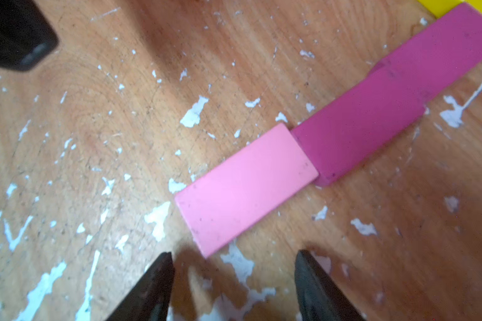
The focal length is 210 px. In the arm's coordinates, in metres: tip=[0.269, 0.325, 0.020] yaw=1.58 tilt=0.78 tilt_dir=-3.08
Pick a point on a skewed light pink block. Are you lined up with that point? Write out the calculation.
Skewed light pink block: pixel (269, 170)
Spot straight below the gripper: (237, 261)
Error right in the picture: about 0.015 m
Error up in the picture: about 0.039 m
Picture right, in the arm's axes = (cos(yaw), sin(yaw)) = (cos(1.58), sin(1.58)) = (-0.009, 1.000)
Picture up, in the arm's axes = (-sin(yaw), cos(yaw)) = (-1.000, -0.009)
Move = error right * picture right + error up * picture up = 0.015 * (-0.009, 1.000) + 0.039 * (-1.000, -0.009) = (-0.039, 0.015) m
Goal = tip + move = (0.269, 0.325) + (-0.039, 0.015) = (0.230, 0.340) m
Distance to move = sqrt((-0.039)^2 + 0.015^2) = 0.042 m
Lined up (within 0.02 m)? 0.042 >= 0.02, so no
